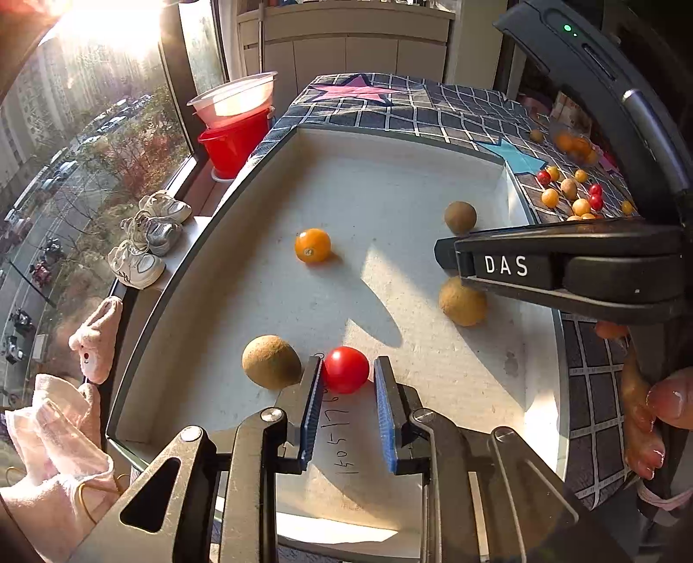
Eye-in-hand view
If the red tub near (x=236, y=126) were pushed to the orange fruit near (x=312, y=245), would it move closer to the viewer or farther from the viewer?
A: farther
B: closer
B
In the photo, does the red tub near (x=236, y=126) lie right or left of the red cherry tomato near (x=345, y=369)?
A: left
B: right
A
The red tub near (x=236, y=126) is the target. Which way does the shallow white tray near (x=390, y=143) have to move in the image to reach it, right or left?
A: left
B: right
A
From the red tub near (x=236, y=126), is the orange fruit near (x=312, y=245) down or up in the frame?
A: up
B: down
B
In the image, should the orange fruit near (x=312, y=245) move up or down to reach the red cherry tomato near (x=345, y=369)?
A: down
B: up
A
